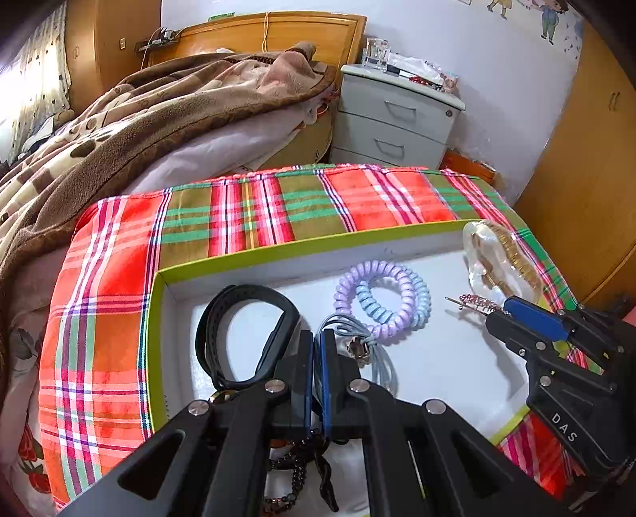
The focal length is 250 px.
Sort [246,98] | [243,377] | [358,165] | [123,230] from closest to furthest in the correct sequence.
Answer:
[243,377]
[123,230]
[358,165]
[246,98]

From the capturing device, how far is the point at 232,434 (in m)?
0.049

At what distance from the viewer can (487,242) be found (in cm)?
15.9

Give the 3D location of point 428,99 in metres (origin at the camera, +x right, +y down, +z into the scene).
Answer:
(0.336, -0.493, 0.587)

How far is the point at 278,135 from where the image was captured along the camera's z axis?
1.659ft

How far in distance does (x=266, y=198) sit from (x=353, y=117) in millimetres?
670

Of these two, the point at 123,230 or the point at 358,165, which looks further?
the point at 358,165

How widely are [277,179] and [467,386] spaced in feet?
0.794

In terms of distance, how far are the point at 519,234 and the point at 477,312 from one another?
7.66 inches

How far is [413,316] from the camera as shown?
0.146 metres

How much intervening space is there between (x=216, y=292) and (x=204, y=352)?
0.043 meters

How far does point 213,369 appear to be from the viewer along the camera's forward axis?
106 mm

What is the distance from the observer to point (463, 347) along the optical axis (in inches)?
5.68

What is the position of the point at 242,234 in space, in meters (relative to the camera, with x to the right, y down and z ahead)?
(-0.059, -0.019, 0.186)

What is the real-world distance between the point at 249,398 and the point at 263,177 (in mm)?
216

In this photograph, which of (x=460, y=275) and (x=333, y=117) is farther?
(x=333, y=117)

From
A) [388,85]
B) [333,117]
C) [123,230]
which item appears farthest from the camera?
[333,117]

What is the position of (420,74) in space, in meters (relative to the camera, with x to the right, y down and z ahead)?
(0.365, -0.666, 0.647)

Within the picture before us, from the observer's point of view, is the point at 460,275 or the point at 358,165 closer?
the point at 460,275

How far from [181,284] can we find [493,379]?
0.727 ft

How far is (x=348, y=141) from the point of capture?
78.1 cm

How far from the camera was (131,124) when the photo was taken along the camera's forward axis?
11.03 inches

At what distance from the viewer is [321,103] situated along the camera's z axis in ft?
2.327
